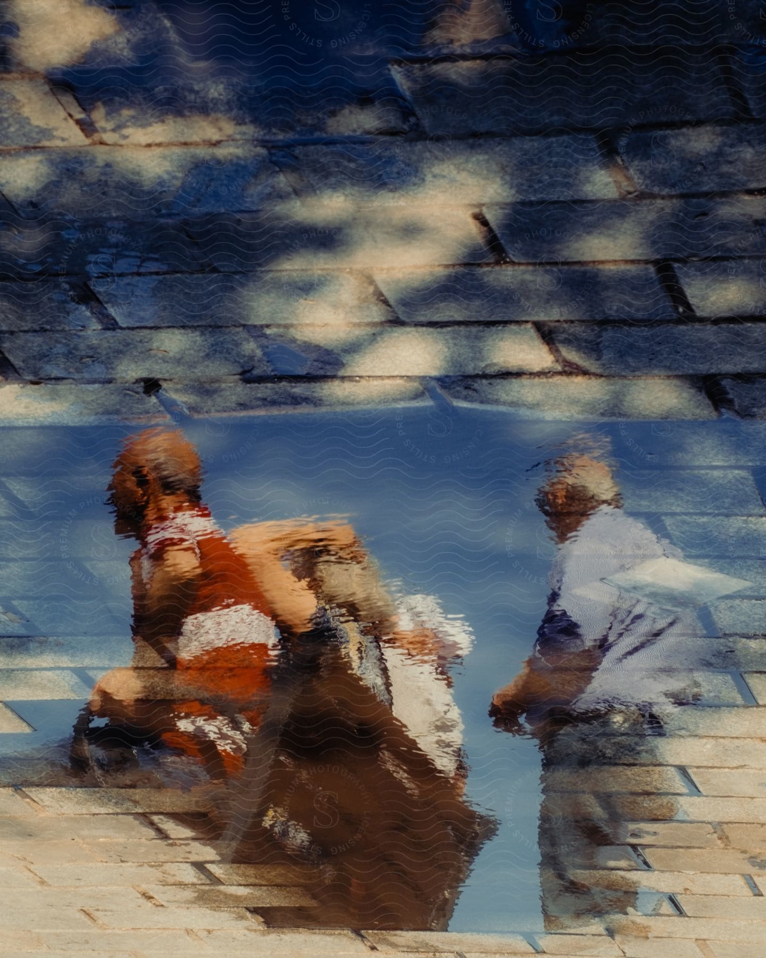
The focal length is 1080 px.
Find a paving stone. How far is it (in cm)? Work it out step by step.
Pixel: (450, 170)
Edges: (281, 167), (605, 170)
Span in the image = sqrt((605 - 281)**2 + (170 - 167)**2) = 324 px
Physical span ~ 39.0 cm
Distance from the camera = focal length * physical span / span in the image = 1080 * 39.0 / 324 = 130.0 cm
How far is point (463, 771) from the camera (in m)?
1.939
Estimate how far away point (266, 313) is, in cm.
142.3
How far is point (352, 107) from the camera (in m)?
1.274
